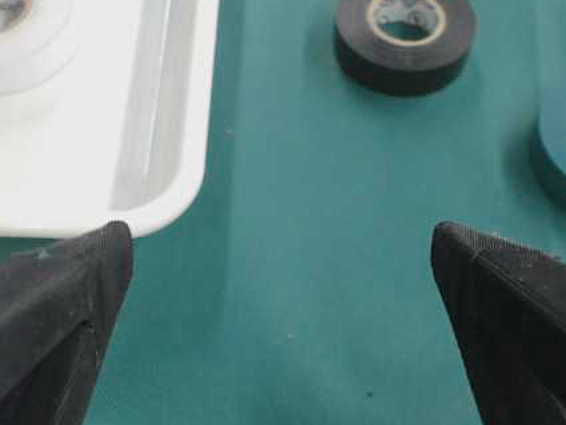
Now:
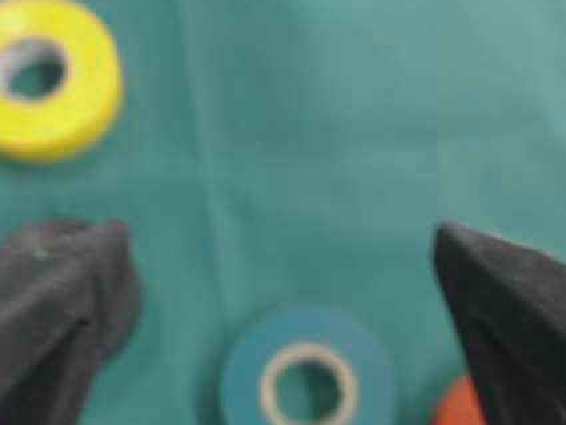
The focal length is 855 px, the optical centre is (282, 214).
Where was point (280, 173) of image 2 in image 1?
out of view
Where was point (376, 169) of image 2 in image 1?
out of view
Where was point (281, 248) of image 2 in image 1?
out of view
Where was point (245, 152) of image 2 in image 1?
out of view
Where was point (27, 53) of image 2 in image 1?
out of view
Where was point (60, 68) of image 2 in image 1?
out of view
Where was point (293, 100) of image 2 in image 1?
out of view
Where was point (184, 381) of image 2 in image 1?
[494, 119]
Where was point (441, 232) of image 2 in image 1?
on the gripper
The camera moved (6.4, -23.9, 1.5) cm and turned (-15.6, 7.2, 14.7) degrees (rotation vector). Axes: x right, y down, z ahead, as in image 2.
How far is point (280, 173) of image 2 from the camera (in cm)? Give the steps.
Same point in image 1: out of view, so can't triangulate
Depth ≈ 39.4 cm
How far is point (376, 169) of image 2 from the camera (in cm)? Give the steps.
Same point in image 1: out of view, so can't triangulate
Depth ≈ 39.7 cm
